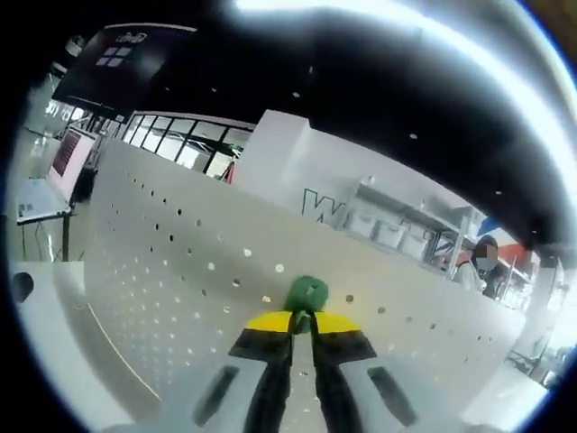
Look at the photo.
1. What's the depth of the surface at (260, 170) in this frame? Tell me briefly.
The surface at (260, 170) sits 2.58 m from the camera.
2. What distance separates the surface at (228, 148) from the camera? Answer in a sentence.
The camera sees the surface at (228, 148) at a depth of 3.48 m.
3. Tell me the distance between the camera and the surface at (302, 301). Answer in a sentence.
The image puts the surface at (302, 301) at a depth of 0.12 m.
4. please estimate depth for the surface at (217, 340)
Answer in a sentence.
In camera coordinates, the surface at (217, 340) has a depth of 0.13 m.
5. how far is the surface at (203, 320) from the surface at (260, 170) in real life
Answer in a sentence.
A string stretched from the surface at (260, 170) to the surface at (203, 320) would measure 2.62 m.
